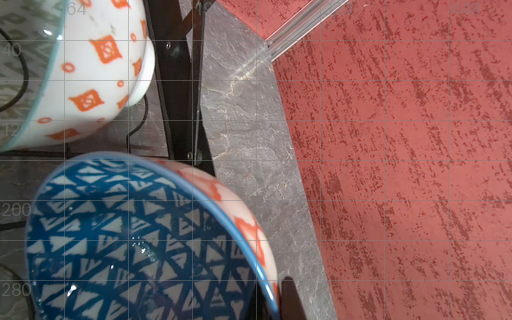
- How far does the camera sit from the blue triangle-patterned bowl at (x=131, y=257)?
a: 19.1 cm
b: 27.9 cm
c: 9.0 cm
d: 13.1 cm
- d
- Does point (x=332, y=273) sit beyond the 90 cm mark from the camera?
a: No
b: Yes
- a
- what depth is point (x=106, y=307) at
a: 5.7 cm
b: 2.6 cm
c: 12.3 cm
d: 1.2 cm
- c
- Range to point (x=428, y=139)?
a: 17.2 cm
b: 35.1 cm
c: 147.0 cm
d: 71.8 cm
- b
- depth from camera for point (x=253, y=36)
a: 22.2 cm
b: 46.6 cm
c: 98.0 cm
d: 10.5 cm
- b
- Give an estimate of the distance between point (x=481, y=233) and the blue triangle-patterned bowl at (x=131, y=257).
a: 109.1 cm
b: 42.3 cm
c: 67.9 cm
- b
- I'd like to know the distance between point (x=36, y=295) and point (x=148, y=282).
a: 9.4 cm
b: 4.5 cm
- b
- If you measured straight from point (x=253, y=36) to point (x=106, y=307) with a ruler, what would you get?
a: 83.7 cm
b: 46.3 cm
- b
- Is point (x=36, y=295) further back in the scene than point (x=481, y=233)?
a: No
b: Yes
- a
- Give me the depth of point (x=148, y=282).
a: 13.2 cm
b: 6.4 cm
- a
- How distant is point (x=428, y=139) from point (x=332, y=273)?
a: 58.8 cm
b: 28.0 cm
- b
